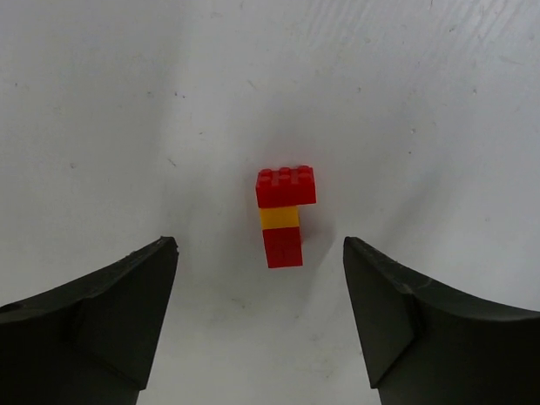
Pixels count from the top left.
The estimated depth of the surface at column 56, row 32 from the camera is 127 mm.
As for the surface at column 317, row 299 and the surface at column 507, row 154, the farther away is the surface at column 317, row 299.
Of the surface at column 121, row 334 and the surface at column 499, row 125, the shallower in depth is the surface at column 121, row 334.
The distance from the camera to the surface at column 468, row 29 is 119 mm.
